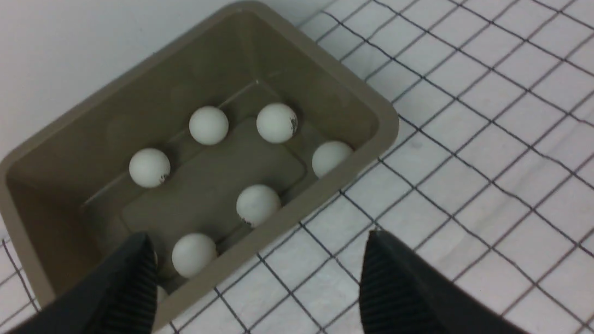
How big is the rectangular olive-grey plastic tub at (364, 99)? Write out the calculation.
Actual size ≈ 29.3 cm
Edge pixels: (29, 280), (337, 61)
Size in pixels = √((337 − 29)² + (280 − 61)²) = 378 px
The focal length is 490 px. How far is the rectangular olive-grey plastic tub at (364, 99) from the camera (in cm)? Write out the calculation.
Distance from the camera = focal length × actual size / size in pixels = 490 × 29.3 / 378 = 38.0 cm
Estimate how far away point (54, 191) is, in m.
0.462
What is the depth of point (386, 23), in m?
0.565
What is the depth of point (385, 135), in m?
0.369
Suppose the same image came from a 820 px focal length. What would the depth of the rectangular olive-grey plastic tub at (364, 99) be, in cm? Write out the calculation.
Distance from the camera = focal length × actual size / size in pixels = 820 × 29.3 / 378 = 63.6 cm
